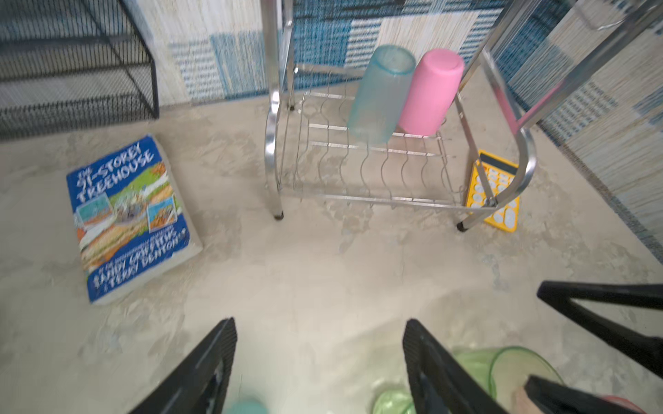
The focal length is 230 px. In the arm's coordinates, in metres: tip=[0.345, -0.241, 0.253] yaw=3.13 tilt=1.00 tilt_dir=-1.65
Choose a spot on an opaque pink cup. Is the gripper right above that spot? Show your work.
Opaque pink cup: at (438, 72)
Where the gripper would land: (297, 342)
Error right in the image ≈ 0.182 m
Error up in the image ≈ 0.302 m
Image right, in the arm's axes = (cos(yaw), sin(yaw)) = (cos(3.13), sin(3.13)) = (-1.000, 0.012)
Image up, in the arm's axes = (-sin(yaw), cos(yaw)) = (-0.012, -1.000)
Move = error right × image right + error up × image up = 0.182 × (-1.000, 0.012) + 0.302 × (-0.012, -1.000) = (-0.186, -0.300) m
Goal = tip + move = (0.345, -0.241) + (-0.186, -0.300) = (0.159, -0.541) m
Length of the move = √((-0.186)² + (-0.300)²) = 0.353 m
Lined up (within 0.02 m)? 0.353 ≥ 0.02, so no
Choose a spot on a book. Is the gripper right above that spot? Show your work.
Book: at (136, 233)
Where the gripper would land: (297, 342)
Error right in the image ≈ -0.219 m
Error up in the image ≈ 0.119 m
Image right, in the arm's axes = (cos(yaw), sin(yaw)) = (cos(3.13), sin(3.13)) = (-1.000, 0.012)
Image up, in the arm's axes = (-sin(yaw), cos(yaw)) = (-0.012, -1.000)
Move = error right × image right + error up × image up = -0.219 × (-1.000, 0.012) + 0.119 × (-0.012, -1.000) = (0.218, -0.122) m
Goal = tip + move = (0.345, -0.241) + (0.218, -0.122) = (0.563, -0.363) m
Length of the move = √(0.218² + (-0.122)²) = 0.250 m
Lined up (within 0.02 m)? 0.250 ≥ 0.02, so no
